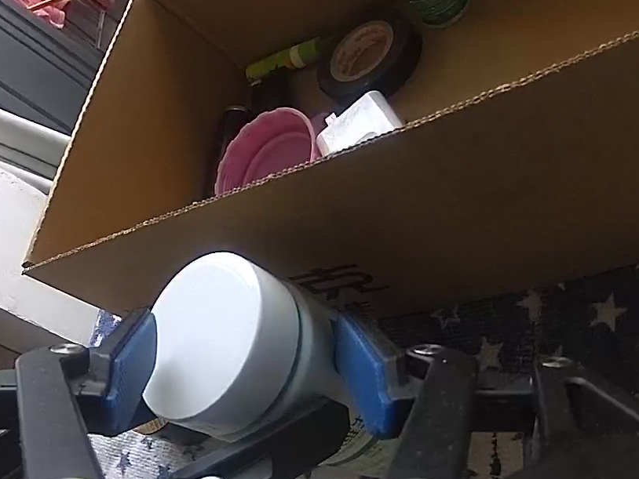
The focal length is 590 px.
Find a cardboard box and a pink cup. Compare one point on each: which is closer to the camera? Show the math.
Cardboard box: pixel (607, 110), depth ≈ 13.1 cm
Pink cup: pixel (279, 142), depth ≈ 38.8 cm
Compare the depths: 13.1 < 38.8
Closer: cardboard box
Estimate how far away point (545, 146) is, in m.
0.15
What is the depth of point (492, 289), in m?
0.23
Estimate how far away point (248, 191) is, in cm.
19.2
